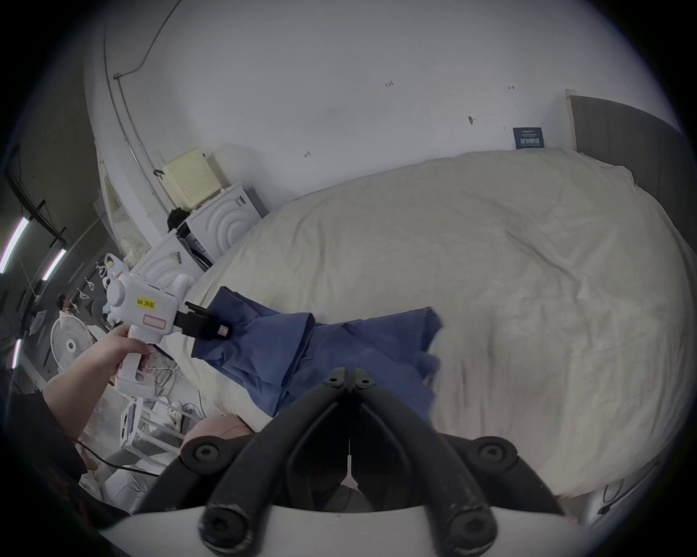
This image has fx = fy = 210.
What is the depth value of pixel <524, 268> (meters)?

0.254 m

What is the depth value of pixel <316, 116> (meters)?

0.935 m

What is the depth value of pixel <475, 415> (meters)?

0.167 m

What is the depth value of pixel <285, 110> (meters)?

0.939 m

What is the depth value of pixel <407, 164> (meters)?

0.985 m

What is the depth value of pixel <208, 247> (meters)?

1.134 m

Based on this photo, what's the distance between pixel <208, 247> and pixel <407, 164> (meters)?

1.307 m

How far back from the lens is pixel <272, 158> (meters)?

1.223 m

